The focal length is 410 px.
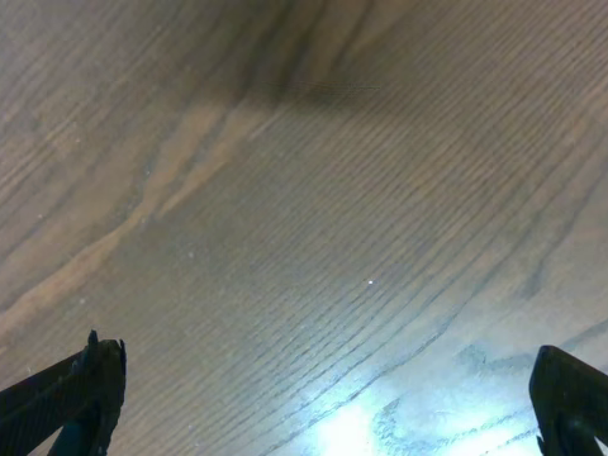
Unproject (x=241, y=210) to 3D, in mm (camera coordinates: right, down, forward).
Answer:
(-38, -11, 258)

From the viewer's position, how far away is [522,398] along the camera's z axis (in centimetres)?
23.9

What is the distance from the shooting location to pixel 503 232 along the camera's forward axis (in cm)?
23.6

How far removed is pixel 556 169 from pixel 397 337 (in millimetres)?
137

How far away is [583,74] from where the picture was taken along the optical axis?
0.226 metres

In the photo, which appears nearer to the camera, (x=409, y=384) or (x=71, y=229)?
(x=409, y=384)

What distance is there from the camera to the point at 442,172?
0.239 m

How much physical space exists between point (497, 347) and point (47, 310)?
28.8cm

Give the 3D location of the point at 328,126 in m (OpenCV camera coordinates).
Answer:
(0.015, -0.062, 0.247)

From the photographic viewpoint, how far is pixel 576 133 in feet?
0.747

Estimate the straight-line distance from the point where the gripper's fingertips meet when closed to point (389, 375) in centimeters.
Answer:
17.2

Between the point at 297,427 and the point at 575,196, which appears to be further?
the point at 297,427

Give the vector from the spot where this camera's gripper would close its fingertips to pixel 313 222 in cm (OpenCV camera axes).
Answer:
(0.1, -3.8, 15.7)

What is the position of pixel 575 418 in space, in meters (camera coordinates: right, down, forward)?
(0.054, 0.038, 0.077)

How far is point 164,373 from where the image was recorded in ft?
0.887

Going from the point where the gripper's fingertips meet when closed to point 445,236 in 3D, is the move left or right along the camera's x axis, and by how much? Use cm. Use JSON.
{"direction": "right", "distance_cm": 7.9}

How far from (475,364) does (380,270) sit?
8.1 centimetres

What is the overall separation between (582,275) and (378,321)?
12.3 cm

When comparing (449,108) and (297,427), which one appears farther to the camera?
(297,427)

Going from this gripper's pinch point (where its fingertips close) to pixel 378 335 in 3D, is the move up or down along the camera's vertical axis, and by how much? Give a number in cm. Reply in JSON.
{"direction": "down", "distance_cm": 3.1}

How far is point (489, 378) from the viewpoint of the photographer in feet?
0.793

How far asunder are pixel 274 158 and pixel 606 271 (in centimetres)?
20.8

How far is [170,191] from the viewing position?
263 millimetres

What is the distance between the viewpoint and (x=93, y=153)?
270 millimetres

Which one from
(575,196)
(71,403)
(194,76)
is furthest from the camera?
(194,76)

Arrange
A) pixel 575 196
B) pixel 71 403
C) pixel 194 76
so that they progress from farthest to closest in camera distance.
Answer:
pixel 194 76
pixel 575 196
pixel 71 403

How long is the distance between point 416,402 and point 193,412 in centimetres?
14.2
